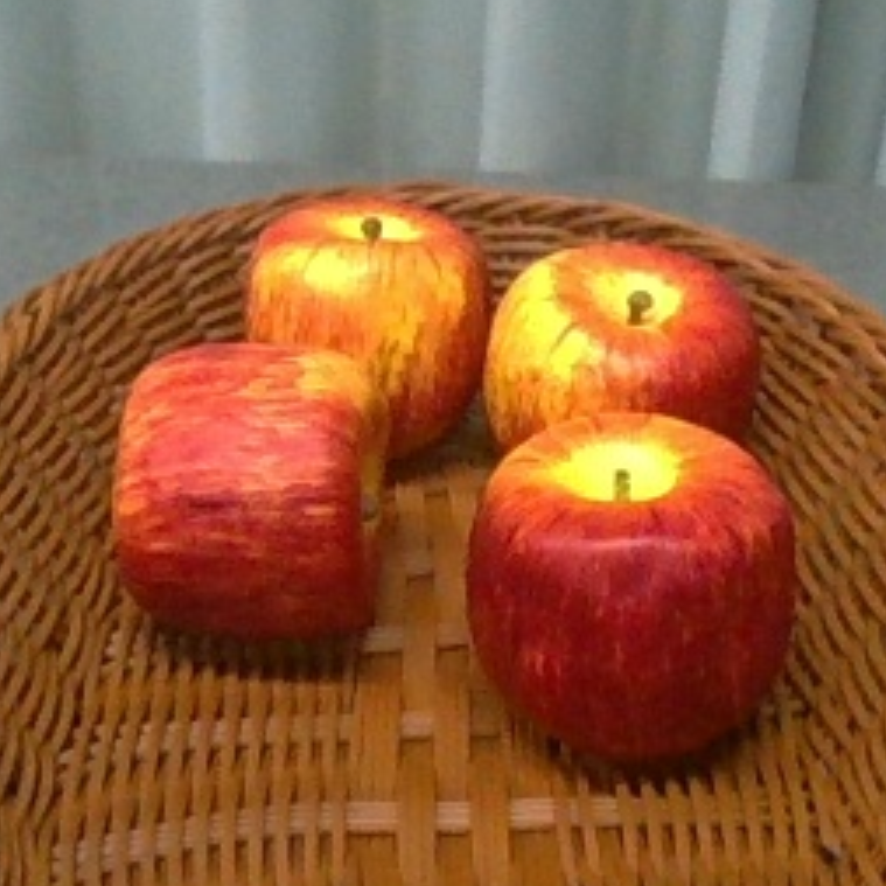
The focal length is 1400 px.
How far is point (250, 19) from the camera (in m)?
0.643
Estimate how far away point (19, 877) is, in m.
0.261
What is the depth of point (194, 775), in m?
0.293
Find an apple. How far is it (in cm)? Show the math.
Pixel: (632, 579)
Edge pixels: (632, 414), (632, 765)
Span in the image = 765 - 414 = 351 px
Physical span ≈ 7.1 cm
Depth = focal length * physical span / span in the image = 1400 * 7.1 / 351 = 28.3 cm
